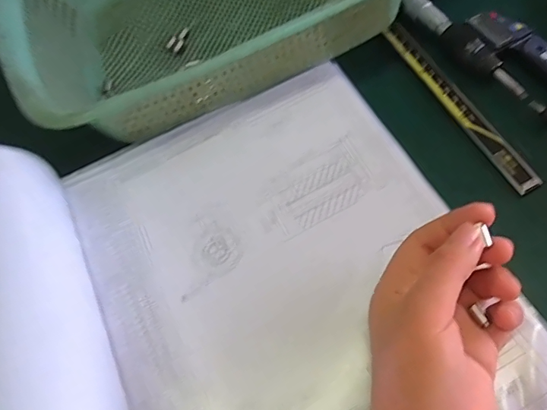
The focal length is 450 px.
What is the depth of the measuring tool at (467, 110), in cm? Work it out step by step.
Opposite edges: (389, 27), (533, 190)
Physical span parallel to the image plane ≈ 16.0 cm
Apparent span = √((533 - 389)² + (190 - 27)²) = 217 px
Depth = focal length · physical span / apparent span = 450 · 16.0 / 217 = 33.2 cm
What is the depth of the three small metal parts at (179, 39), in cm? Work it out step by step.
Opposite edges: (186, 27), (170, 52)
Physical span parallel to the image plane ≈ 2.5 cm
Apparent span = √((186 - 170)² + (52 - 27)²) = 30 px
Depth = focal length · physical span / apparent span = 450 · 2.5 / 30 = 37.5 cm
